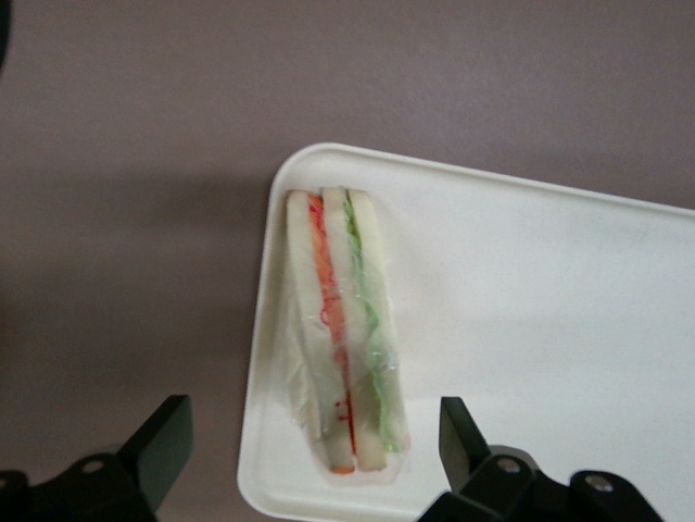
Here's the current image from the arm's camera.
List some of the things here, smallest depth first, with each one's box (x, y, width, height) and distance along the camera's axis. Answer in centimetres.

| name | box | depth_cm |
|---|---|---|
| wrapped sandwich | [285, 188, 124, 286] | 20.1 |
| white tray | [238, 144, 457, 378] | 27.8 |

